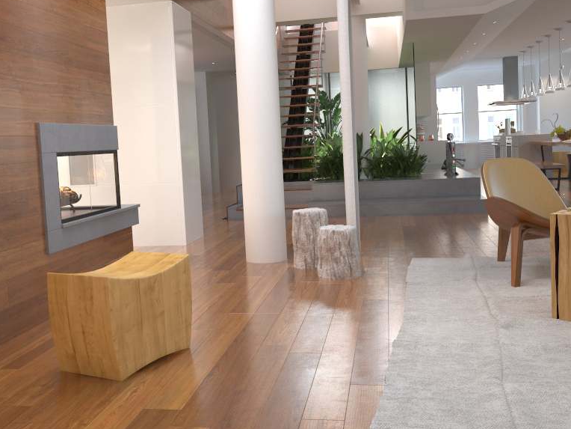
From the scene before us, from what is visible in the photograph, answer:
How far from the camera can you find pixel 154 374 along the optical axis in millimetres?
2721

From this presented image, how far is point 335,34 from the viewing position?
1313 cm

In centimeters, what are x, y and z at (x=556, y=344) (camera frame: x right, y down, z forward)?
(115, 55, 290)

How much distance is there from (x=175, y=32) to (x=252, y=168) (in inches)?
72.8

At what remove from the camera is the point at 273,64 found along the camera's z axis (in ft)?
16.5

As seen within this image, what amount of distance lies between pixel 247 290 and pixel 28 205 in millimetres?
1428

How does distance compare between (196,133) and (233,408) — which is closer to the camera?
(233,408)

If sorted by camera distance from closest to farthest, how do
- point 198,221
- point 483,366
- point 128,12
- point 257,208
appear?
point 483,366, point 257,208, point 128,12, point 198,221

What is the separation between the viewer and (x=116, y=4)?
6008mm

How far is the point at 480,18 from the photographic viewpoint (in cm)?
790

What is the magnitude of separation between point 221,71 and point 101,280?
10.5 m

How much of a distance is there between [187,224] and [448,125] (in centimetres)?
1258

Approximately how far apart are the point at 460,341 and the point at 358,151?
620 centimetres

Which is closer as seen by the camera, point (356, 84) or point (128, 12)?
point (128, 12)

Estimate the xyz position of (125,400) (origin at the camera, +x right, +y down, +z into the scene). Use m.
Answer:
(-0.59, 0.69, 2.46)

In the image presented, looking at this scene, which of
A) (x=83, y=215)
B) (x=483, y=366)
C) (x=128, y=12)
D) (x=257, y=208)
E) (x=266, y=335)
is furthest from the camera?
(x=128, y=12)

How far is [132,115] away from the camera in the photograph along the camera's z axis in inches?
244

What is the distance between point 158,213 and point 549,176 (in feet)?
28.8

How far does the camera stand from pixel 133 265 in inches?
119

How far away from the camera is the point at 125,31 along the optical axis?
241 inches

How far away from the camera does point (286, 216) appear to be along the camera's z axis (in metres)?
8.10

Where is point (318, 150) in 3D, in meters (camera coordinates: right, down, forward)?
(0.57, -1.09, 11.39)

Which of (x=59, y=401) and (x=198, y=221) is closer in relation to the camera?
(x=59, y=401)
